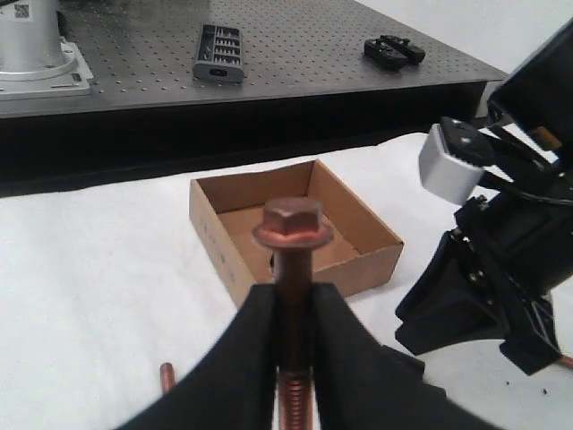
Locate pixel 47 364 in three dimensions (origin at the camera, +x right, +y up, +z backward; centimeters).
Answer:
(-16.6, -11.7, -31.0)

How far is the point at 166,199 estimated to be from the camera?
1.550ft

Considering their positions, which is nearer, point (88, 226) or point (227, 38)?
point (88, 226)

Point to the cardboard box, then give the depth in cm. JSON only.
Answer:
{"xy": [367, 270], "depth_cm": 39.1}

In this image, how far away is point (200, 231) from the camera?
0.424m

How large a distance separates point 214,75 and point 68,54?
0.178 meters

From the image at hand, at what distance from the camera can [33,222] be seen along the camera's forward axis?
1.363 ft

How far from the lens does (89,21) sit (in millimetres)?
707

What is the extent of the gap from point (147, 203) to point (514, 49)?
0.724 meters

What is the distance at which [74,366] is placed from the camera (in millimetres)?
312

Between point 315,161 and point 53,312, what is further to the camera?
point 315,161

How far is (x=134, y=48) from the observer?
0.645m

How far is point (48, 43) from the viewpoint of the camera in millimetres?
504

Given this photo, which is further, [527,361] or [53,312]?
[53,312]

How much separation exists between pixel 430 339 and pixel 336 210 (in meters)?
0.219

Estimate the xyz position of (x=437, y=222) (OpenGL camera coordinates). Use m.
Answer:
(0.175, -0.031, -0.517)

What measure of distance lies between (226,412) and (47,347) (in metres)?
0.314

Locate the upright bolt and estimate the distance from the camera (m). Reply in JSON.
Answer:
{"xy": [293, 270], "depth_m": 0.105}

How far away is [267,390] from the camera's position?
9.0 cm
